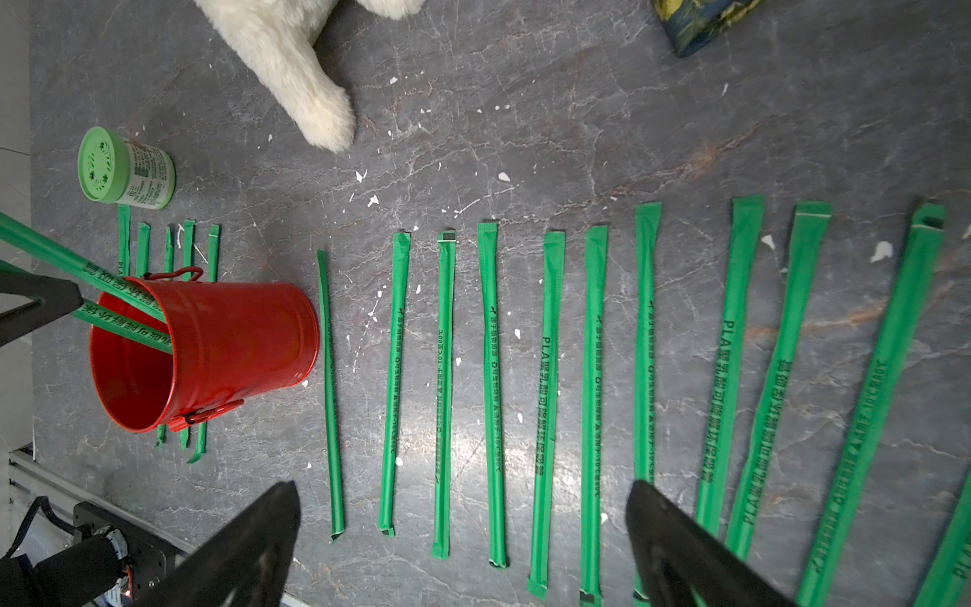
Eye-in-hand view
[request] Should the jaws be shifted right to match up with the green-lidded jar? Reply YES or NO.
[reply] NO
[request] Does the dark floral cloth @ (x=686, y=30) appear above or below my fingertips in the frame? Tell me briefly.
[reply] In the frame, the dark floral cloth @ (x=686, y=30) is above the fingertips.
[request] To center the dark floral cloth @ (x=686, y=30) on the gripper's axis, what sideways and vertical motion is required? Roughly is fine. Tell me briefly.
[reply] It's 0.12 meters to the right and 0.13 meters up.
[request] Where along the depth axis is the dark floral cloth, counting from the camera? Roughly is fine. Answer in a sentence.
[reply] Looking through the camera, the dark floral cloth is about 0.19 meters away.
